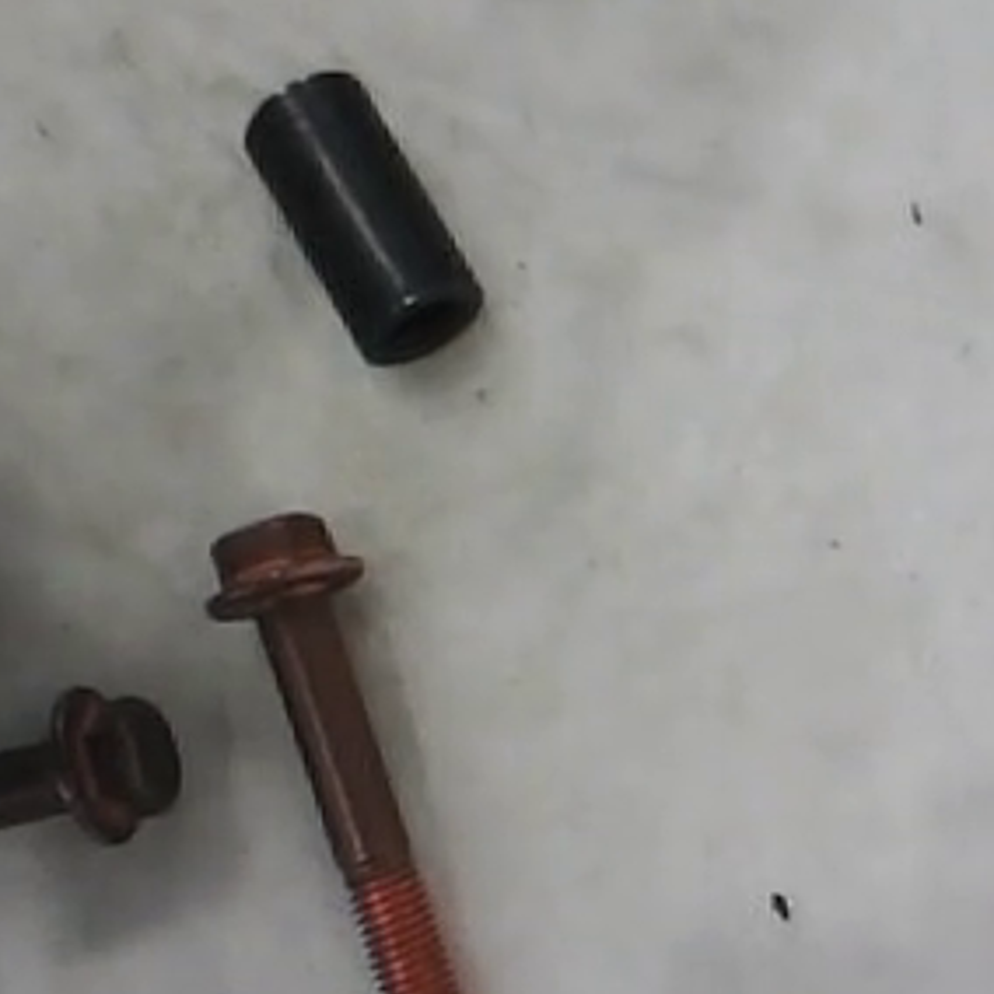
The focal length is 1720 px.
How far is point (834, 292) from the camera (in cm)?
21.6
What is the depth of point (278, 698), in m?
0.218
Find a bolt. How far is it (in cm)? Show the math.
Position in the image: (278, 568)
Edge pixels: (257, 525), (461, 989)
Size in pixels = √((461 - 257)² + (989 - 525)²) = 507 px
Physical size ≈ 6.2 cm
Depth = focal length · physical size / size in pixels = 1720 · 6.2 / 507 = 21.0 cm
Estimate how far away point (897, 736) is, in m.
0.212
